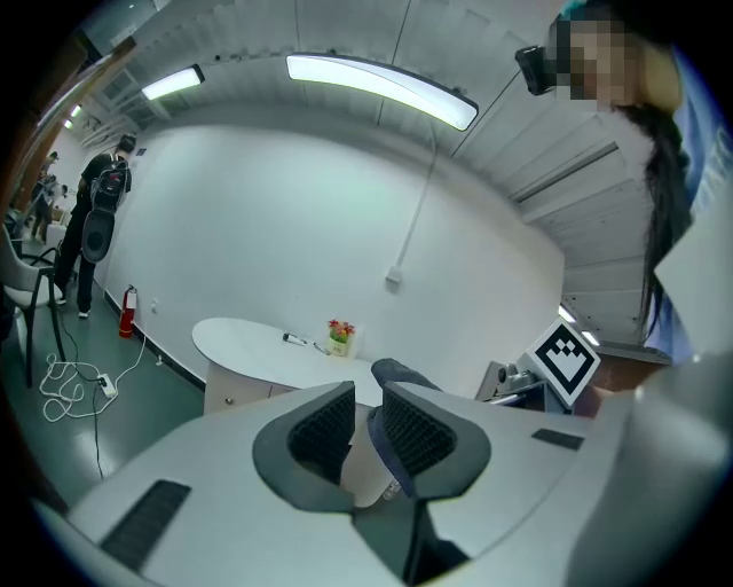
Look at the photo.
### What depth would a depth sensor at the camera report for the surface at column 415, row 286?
45.1 in.

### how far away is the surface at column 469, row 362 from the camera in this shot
46.7 in.

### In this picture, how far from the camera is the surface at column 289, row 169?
41.6 in.

